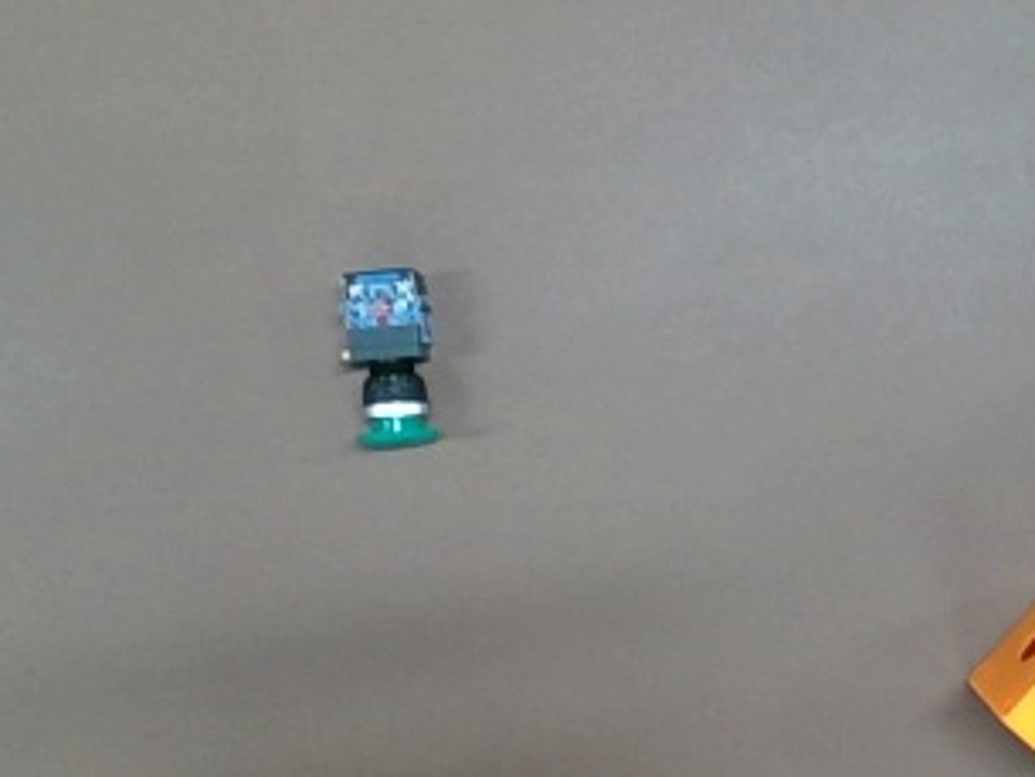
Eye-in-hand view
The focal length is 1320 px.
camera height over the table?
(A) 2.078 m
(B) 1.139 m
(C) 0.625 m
(C) 0.625 m
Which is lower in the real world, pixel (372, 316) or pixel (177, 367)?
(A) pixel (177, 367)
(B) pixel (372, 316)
(A) pixel (177, 367)
